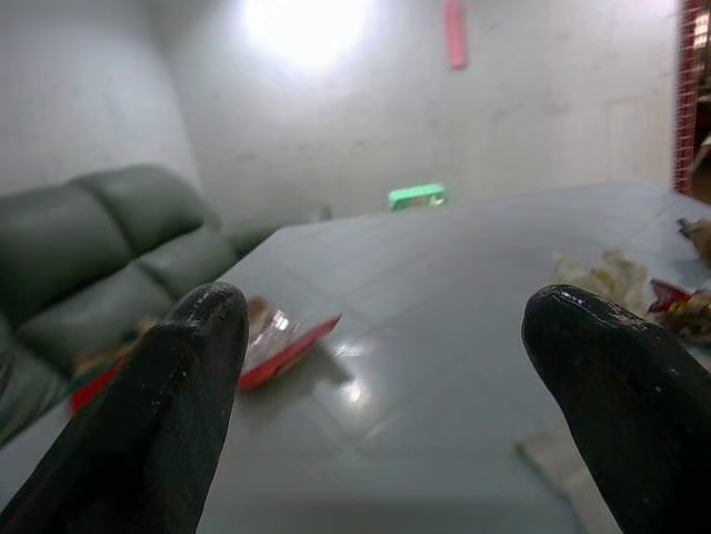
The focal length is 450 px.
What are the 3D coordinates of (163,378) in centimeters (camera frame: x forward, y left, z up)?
(6.5, 2.8, -1.6)

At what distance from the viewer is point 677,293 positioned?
1.282 feet

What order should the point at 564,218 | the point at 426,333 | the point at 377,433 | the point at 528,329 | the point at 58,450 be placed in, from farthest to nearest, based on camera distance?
the point at 564,218 → the point at 426,333 → the point at 377,433 → the point at 528,329 → the point at 58,450

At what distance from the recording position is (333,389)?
39.7 centimetres

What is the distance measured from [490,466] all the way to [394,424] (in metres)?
0.079

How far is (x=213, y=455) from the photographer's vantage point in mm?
80

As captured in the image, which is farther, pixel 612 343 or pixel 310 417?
pixel 310 417

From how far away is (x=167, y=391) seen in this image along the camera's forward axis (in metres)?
0.063

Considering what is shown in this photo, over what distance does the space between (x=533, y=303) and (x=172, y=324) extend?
76 mm

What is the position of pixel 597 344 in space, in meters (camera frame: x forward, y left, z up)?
(0.077, -0.041, -0.013)

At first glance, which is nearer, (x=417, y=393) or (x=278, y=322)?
(x=417, y=393)

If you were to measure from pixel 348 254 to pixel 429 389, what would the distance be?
48.0 centimetres

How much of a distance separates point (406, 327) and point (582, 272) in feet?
0.601

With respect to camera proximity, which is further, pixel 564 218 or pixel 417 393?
pixel 564 218

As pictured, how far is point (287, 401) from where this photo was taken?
0.393m

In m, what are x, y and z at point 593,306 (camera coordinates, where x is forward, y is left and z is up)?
(0.086, -0.045, -0.007)

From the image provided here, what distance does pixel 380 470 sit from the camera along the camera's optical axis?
0.984 ft

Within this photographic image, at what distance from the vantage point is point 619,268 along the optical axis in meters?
0.427

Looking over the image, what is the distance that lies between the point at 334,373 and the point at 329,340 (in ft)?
0.220

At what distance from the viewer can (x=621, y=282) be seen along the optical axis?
41.4 centimetres

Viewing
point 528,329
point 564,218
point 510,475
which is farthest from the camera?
point 564,218

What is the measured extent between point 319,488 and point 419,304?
0.914 feet

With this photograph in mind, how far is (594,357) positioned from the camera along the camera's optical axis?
0.077 metres
